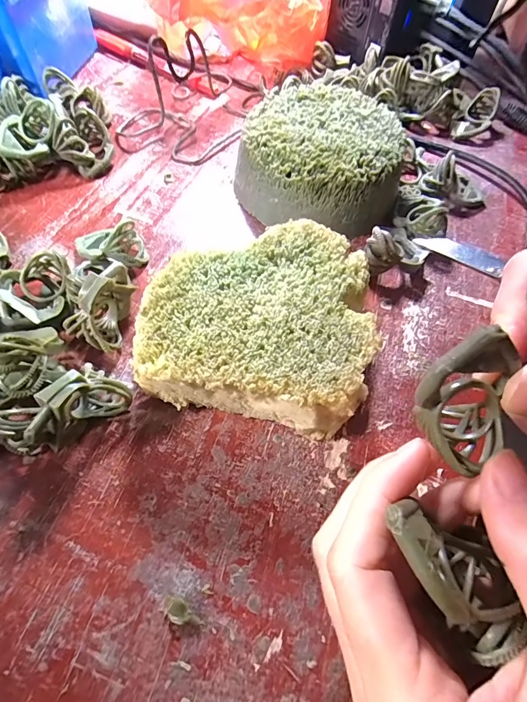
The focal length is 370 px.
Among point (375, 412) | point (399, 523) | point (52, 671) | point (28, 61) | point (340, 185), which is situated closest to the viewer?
point (399, 523)

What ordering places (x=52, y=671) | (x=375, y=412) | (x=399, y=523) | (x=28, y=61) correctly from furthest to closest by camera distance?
(x=28, y=61) → (x=375, y=412) → (x=52, y=671) → (x=399, y=523)

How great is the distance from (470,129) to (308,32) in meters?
0.158

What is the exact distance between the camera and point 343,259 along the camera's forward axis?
184mm

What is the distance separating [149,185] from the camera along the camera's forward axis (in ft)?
0.867

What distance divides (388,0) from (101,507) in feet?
1.331

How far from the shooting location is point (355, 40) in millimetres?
332

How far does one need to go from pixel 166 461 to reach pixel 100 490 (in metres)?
0.030

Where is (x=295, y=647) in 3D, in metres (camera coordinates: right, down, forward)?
(0.012, 0.111, 0.141)

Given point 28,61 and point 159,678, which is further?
point 28,61

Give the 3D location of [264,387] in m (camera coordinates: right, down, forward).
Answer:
(0.000, 0.014, 0.148)

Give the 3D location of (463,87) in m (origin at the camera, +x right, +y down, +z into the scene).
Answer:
(0.178, -0.235, 0.334)

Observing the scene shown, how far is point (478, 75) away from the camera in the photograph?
325mm

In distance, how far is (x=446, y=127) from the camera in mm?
306

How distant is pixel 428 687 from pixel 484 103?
1.260 ft

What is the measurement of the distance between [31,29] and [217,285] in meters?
0.261

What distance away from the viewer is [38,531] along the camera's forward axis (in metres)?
0.155

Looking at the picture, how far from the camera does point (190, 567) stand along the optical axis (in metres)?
0.152

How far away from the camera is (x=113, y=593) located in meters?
0.146

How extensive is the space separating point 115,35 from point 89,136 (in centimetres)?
15.0

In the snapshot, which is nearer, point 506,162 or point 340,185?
point 340,185

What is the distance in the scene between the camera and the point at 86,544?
0.154 metres

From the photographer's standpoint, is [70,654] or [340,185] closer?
[70,654]
